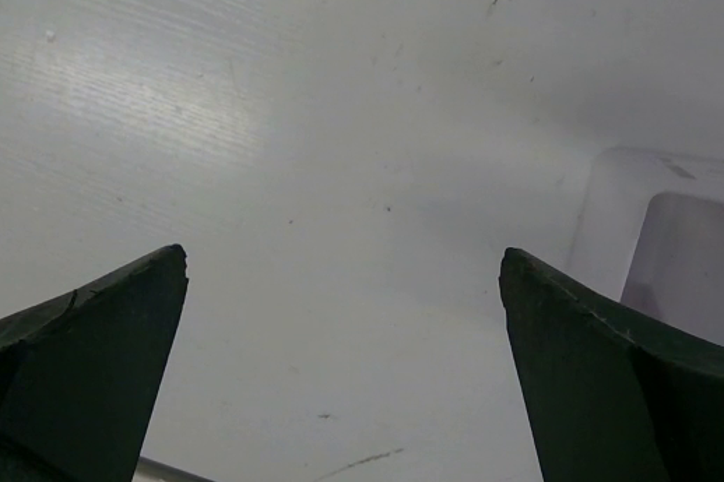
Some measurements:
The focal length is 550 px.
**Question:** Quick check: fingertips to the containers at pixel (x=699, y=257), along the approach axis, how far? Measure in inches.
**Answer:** Looks like 2.4 inches.

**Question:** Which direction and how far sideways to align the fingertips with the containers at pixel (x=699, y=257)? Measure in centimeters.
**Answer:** From here, 16.5 centimeters right.

